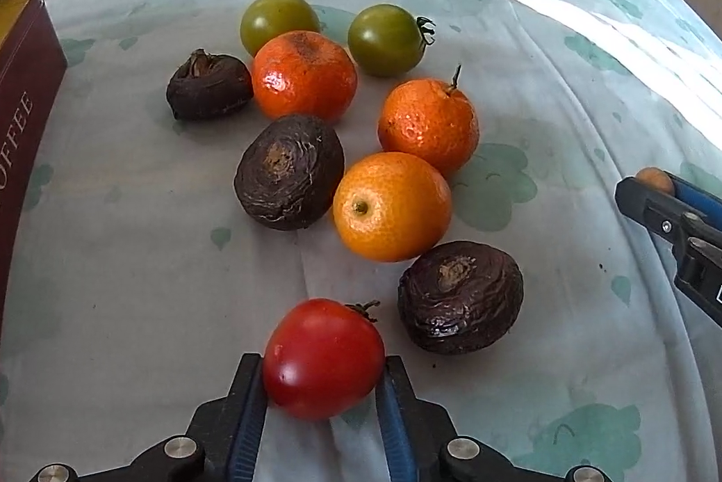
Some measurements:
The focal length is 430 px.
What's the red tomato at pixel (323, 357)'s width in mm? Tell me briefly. The width across the red tomato at pixel (323, 357) works out to 30 millimetres.
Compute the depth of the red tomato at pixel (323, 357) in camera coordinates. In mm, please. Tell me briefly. The red tomato at pixel (323, 357) has a depth from the camera of 104 millimetres.
